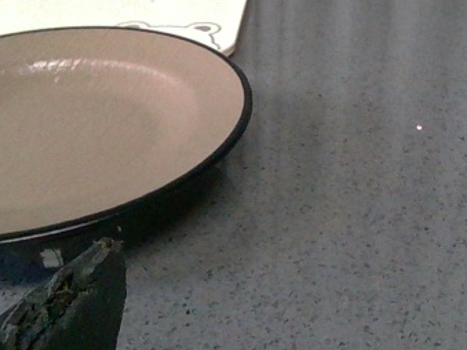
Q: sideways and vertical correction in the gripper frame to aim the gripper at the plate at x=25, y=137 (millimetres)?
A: It's 162 millimetres left and 90 millimetres down.
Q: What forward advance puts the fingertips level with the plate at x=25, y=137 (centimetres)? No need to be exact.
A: Close to 20 centimetres.
